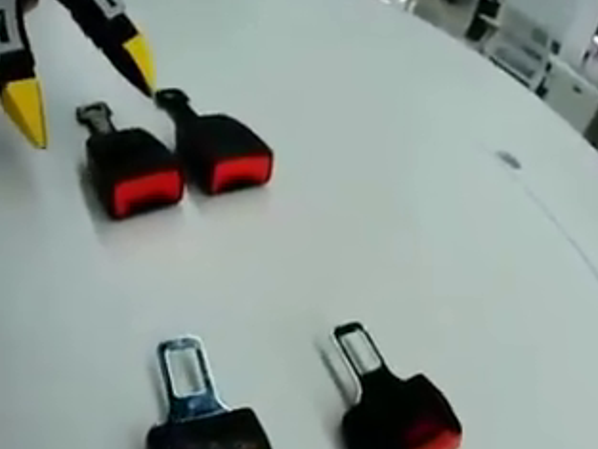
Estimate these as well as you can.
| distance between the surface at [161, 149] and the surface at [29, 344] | 6 inches |
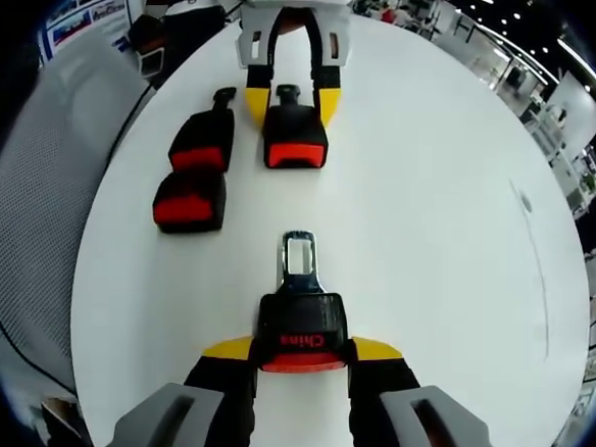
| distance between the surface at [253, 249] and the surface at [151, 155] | 7 inches |
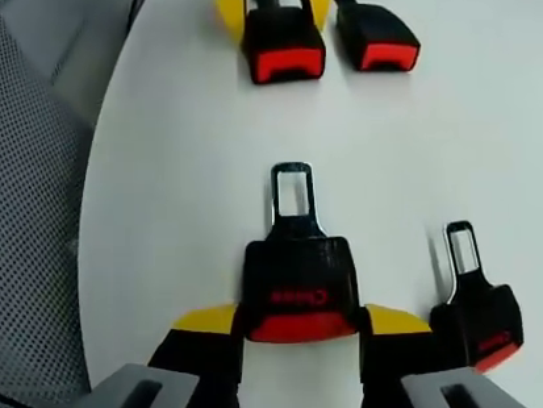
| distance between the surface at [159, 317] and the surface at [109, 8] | 13 inches |
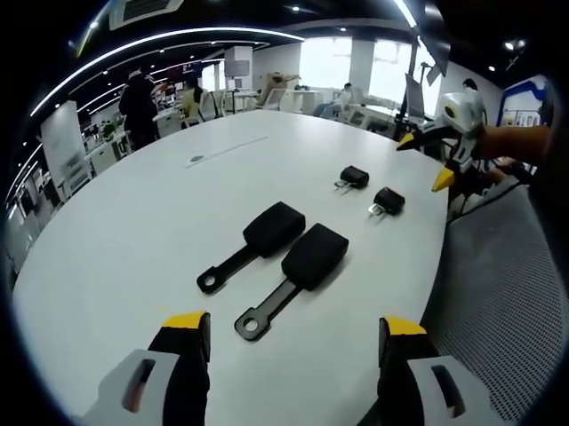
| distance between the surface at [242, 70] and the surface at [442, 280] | 193 inches |
